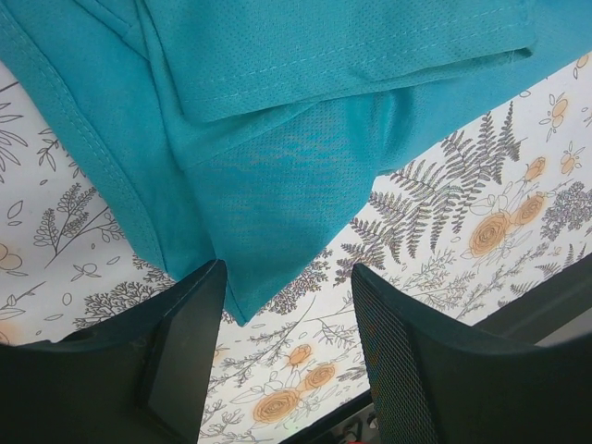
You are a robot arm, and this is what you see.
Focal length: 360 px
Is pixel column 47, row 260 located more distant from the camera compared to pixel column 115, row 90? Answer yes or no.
Yes.
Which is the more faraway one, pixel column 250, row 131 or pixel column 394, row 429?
Pixel column 250, row 131.
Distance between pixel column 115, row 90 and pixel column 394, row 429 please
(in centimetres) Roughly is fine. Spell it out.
Fourteen centimetres.
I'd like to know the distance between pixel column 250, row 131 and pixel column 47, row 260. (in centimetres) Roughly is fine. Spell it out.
Eleven centimetres.
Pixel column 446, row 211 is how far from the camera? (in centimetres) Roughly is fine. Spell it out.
Twenty-five centimetres.
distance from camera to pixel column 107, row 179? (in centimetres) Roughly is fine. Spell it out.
Fifteen centimetres.
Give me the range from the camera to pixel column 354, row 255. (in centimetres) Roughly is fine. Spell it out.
Twenty-three centimetres.
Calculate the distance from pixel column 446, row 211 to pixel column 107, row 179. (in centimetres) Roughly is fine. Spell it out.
Twenty-one centimetres.
